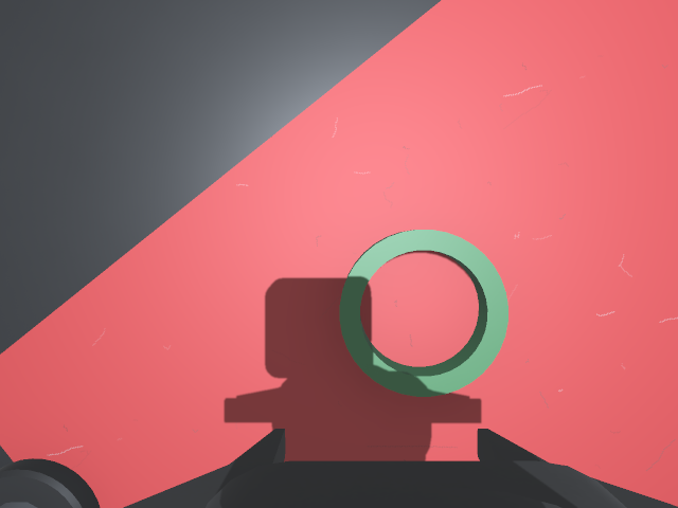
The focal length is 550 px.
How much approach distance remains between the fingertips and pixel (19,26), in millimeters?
216 mm
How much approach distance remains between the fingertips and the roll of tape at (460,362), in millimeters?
193 mm
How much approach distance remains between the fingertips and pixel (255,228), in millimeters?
215 mm
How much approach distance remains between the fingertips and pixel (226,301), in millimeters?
217 mm
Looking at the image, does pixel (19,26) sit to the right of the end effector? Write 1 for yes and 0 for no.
0
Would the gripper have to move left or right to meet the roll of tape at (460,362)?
Right
